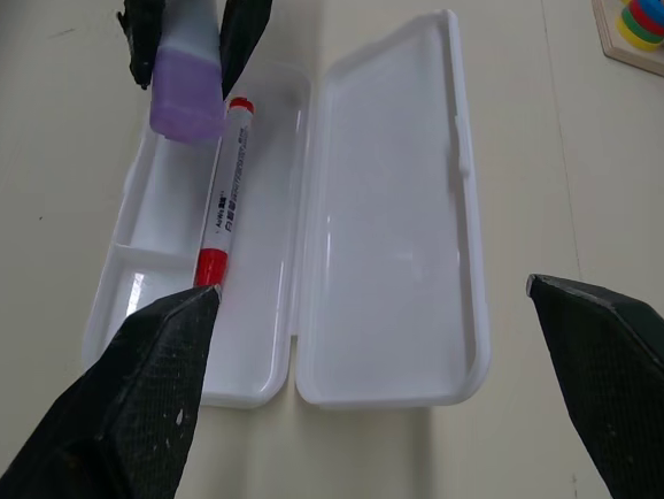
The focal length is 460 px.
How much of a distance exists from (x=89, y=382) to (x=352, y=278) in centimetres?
15.3

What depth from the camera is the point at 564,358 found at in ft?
0.286

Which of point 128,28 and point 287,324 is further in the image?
point 287,324

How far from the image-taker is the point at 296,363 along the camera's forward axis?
8.39 inches

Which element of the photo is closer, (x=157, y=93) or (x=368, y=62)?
(x=157, y=93)

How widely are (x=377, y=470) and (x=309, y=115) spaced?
20.5 centimetres

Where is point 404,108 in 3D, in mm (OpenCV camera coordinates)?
(36, -70, 224)

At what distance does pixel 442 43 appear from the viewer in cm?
22.2

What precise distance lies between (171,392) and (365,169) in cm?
17.3

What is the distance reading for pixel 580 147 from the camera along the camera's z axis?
0.362m

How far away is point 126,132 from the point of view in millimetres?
243

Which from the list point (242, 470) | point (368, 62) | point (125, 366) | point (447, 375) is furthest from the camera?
point (368, 62)

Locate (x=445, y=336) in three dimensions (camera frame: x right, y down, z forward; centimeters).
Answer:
(4.2, 3.2, 16.7)

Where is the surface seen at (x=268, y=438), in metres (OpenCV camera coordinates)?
(-0.029, 0.087, 0.206)

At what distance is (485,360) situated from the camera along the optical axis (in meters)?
0.155

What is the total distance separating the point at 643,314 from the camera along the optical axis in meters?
0.072

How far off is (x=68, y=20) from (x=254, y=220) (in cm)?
16.4

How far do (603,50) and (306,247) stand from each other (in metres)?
0.380

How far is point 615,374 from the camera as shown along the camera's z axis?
0.071 m

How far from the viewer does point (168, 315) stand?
7.7 cm

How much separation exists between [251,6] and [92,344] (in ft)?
0.522

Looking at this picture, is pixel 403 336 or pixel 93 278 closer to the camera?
pixel 403 336

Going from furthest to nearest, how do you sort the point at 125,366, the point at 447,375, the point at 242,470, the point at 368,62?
the point at 368,62
the point at 242,470
the point at 447,375
the point at 125,366
